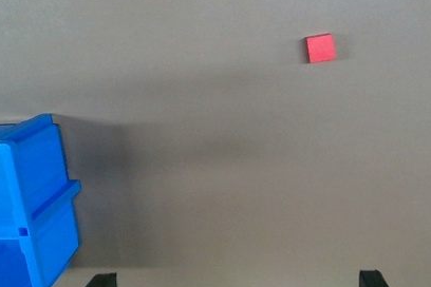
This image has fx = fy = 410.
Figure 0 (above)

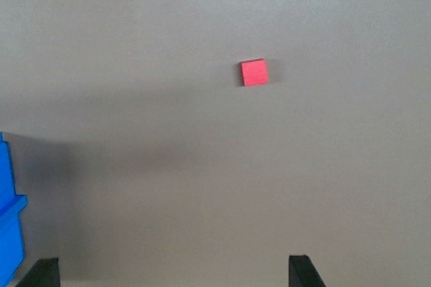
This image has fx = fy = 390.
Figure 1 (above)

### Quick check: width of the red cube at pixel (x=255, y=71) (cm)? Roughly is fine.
4 centimetres

